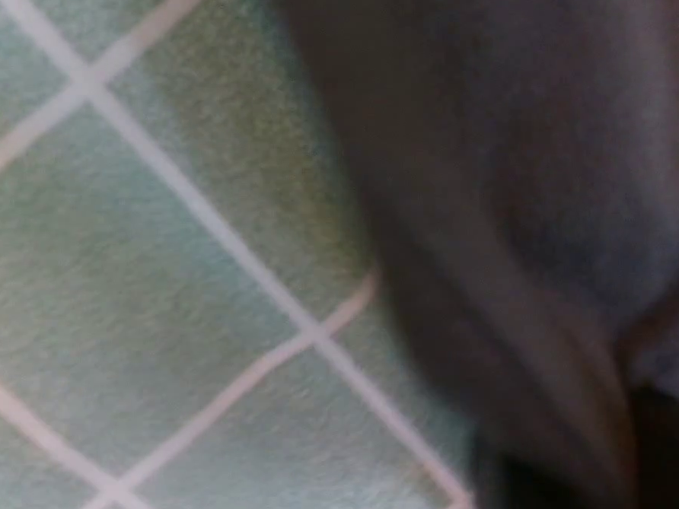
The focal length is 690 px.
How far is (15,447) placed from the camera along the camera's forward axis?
0.106 meters

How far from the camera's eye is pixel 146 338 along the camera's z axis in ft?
0.351

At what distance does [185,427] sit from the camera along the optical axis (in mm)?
113

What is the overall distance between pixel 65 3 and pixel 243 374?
61 mm

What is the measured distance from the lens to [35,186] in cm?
9.7

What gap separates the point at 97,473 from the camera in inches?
4.36

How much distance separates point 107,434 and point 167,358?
1.6 cm

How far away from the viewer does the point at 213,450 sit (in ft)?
0.377

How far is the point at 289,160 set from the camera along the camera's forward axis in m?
0.105

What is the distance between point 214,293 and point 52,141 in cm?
3.2

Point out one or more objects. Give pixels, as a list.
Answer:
- shirt (575, 202)

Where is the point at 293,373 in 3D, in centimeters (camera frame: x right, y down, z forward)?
(-0.8, 2.0, 11.4)

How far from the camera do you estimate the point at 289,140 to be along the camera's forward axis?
10.4 centimetres

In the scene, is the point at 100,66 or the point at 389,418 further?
the point at 389,418

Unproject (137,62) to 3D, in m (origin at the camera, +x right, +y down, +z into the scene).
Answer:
(-0.028, -0.027, 0.096)

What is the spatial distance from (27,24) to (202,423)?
0.065 meters
